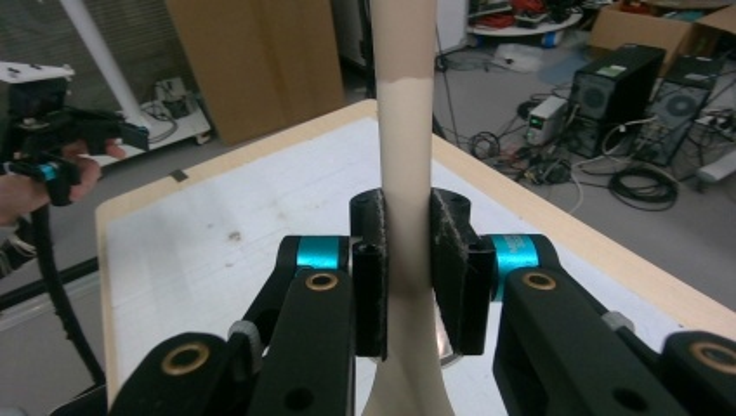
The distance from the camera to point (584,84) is 5 feet.
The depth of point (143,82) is 8 feet.
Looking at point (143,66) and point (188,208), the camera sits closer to point (188,208).
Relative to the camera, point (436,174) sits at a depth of 2 feet.
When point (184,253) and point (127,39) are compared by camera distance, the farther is point (127,39).
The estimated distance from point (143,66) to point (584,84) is 8 feet.
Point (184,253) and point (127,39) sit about 8 feet from each other.
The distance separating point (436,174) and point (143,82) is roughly 8 feet.
